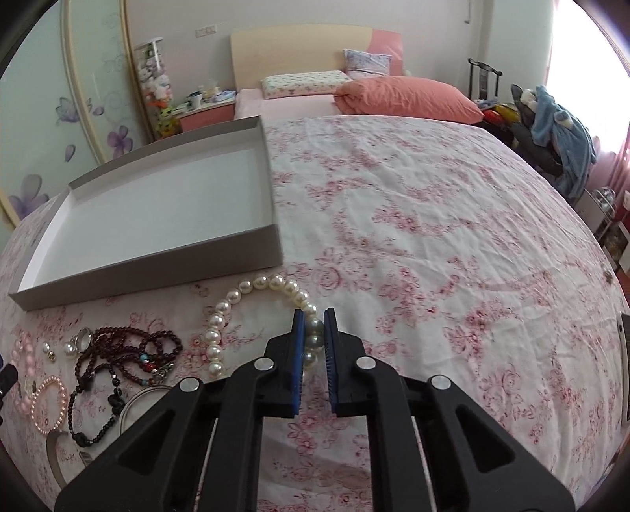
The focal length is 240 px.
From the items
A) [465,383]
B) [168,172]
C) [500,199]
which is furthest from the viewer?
[168,172]

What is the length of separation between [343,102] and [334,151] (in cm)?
122.5

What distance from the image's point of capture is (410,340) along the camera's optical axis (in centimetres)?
11.9

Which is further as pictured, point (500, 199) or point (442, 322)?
point (500, 199)

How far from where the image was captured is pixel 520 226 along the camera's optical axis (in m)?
0.179

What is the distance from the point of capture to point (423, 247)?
0.529 feet

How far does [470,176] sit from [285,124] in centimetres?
25.9

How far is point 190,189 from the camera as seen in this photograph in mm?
212

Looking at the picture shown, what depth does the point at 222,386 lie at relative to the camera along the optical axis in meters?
0.067

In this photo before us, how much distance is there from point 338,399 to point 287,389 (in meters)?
0.015

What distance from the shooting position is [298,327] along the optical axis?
0.100m

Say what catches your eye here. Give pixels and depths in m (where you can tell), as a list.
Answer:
- white pearl bracelet [236,295]
- empty grey shallow box [158,260]: 0.119 m
- orange quilt [406,97]: 0.865 m
- pink floral cloth [433,236]: 0.168 m

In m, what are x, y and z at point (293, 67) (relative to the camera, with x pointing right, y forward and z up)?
(-0.169, 1.558, 1.545)

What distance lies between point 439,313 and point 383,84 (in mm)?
1171

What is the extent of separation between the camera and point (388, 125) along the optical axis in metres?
0.317

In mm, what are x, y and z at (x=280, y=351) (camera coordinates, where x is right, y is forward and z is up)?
(-12, 84, -35)

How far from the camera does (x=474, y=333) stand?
0.386 feet

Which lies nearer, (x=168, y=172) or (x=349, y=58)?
(x=168, y=172)
